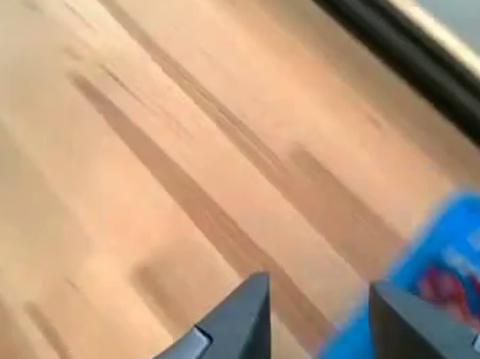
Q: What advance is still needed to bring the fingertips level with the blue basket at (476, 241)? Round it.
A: ~7 cm.
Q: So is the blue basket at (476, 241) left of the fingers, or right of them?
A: Right.
